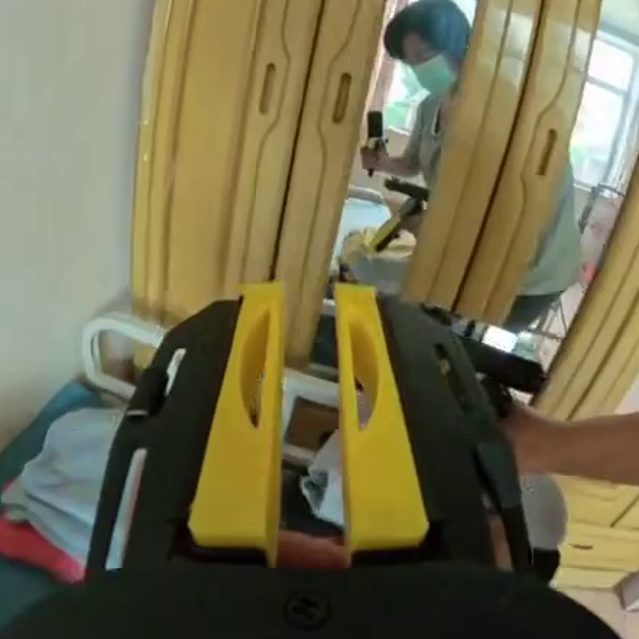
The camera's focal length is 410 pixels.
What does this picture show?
A black gripper with yellow jaws is held in front of a light wooden wardrobe with a mirror reflecting a masked person, with folded fabric lying to the left.
please estimate depth for the wardrobe near (304, 31)
Report lengths in inches. Leave out the unit.
30.7
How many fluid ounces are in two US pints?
Two US pints make 32 US fluid ounces.
Give me the depth of the spot at (511, 282). Report lengths in inches. Leave out the unit.
38.1
Tell me: the spot at (155, 245) or the spot at (516, 153), which is nearer the camera?
spot at (516, 153)
Quick one: the spot at (221, 249) or the spot at (487, 236), which is farther out from the camera?
spot at (221, 249)
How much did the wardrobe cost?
The photo can't tell us what the wardrobe cost.
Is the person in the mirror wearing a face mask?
Yes, the person in the mirror is wearing a face mask.
